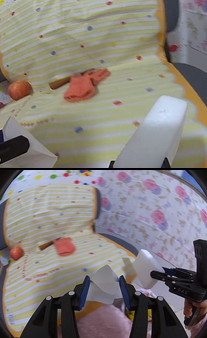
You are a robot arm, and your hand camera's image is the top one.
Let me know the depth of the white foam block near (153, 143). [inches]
Approximately 4.5 in.
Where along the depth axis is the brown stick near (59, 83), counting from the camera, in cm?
Approximately 51.1 cm.
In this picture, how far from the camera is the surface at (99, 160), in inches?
Approximately 8.6 in.
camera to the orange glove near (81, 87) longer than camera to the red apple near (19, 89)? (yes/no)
No.
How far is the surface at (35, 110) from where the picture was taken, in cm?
Approximately 38.7 cm.
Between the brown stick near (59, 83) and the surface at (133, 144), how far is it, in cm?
Approximately 43.0 cm.
